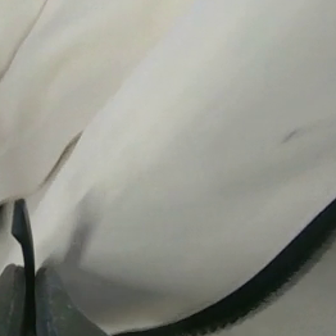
real distance the spot at pixel 335,304 to the spot at pixel 217,18: 3.4 inches
line length the spot at pixel 232,127 to the spot at pixel 312,314: 2.2 inches
real distance the spot at pixel 250,127 to the spot at pixel 221,126: 0.3 inches
the spot at pixel 312,314 distance from viewpoint: 6.4 inches
